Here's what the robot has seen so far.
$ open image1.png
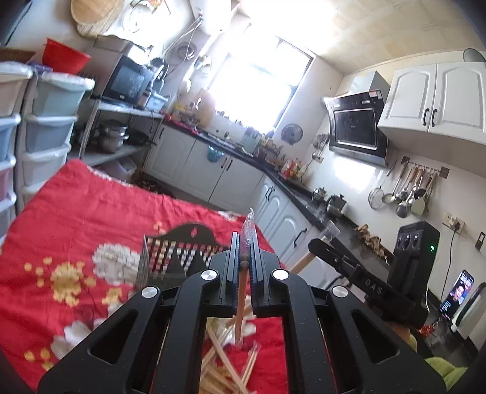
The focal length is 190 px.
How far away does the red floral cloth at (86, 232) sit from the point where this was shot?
0.31 m
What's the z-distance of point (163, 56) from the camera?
1.51 m
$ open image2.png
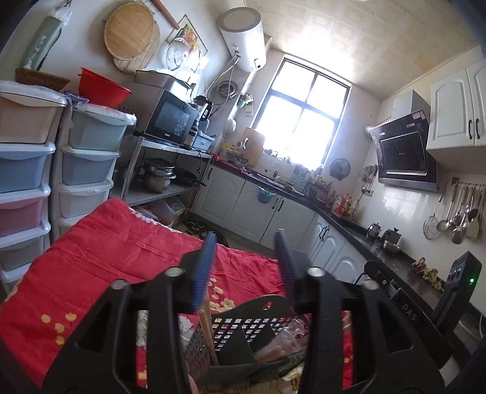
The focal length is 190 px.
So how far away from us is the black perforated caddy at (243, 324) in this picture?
0.21 m
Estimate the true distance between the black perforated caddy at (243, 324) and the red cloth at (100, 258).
0.31 m
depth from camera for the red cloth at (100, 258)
0.29 m
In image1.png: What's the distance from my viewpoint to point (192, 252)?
0.34 m
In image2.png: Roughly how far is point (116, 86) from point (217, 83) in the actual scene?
1.59 m
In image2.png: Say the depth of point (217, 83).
1.88 m
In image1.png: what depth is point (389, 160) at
1.12 m
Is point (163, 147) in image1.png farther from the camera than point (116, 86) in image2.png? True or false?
True
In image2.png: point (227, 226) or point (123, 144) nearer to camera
Point (123, 144)
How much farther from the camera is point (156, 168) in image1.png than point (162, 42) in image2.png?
1.06 m
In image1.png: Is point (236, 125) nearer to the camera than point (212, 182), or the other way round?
Point (212, 182)
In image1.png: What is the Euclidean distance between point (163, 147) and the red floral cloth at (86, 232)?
1.74 m
